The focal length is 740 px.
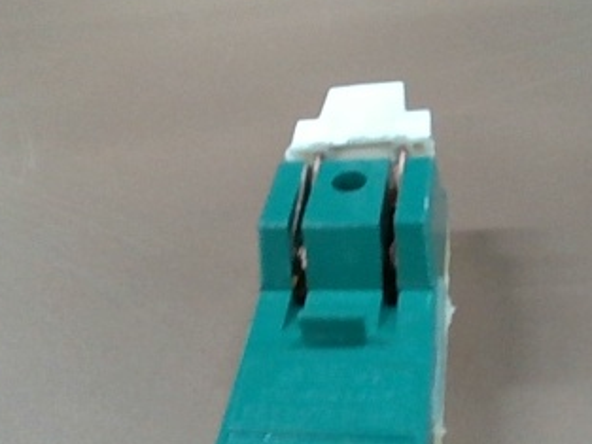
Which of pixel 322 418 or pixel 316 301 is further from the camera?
pixel 316 301

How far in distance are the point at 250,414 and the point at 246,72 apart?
22.9 centimetres

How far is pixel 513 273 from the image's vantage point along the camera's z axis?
213 mm

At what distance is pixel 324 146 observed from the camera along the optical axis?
196 millimetres

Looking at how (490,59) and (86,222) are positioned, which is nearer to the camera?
(86,222)

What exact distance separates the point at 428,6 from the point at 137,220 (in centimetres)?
19.7

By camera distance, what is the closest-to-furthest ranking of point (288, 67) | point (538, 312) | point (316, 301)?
point (316, 301), point (538, 312), point (288, 67)

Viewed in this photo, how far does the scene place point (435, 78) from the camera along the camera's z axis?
316 mm

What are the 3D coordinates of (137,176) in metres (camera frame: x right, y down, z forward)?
(-0.061, -0.017, 0.292)

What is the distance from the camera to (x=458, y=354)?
192 millimetres

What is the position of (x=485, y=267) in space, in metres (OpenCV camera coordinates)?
(0.057, 0.014, 0.218)

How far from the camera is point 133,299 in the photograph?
234 mm

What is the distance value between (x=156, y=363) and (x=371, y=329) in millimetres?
76

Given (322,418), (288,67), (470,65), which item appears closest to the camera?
(322,418)

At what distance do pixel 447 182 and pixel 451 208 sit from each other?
1.5 cm

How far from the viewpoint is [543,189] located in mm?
243

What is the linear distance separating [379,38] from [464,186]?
129 mm

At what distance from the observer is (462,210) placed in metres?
0.242

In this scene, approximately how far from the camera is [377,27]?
0.366 meters

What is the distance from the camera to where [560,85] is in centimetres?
29.5

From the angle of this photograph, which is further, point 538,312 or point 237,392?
point 538,312

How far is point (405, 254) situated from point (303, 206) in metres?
0.031

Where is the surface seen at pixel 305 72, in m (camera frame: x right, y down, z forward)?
(0.005, -0.067, 0.341)
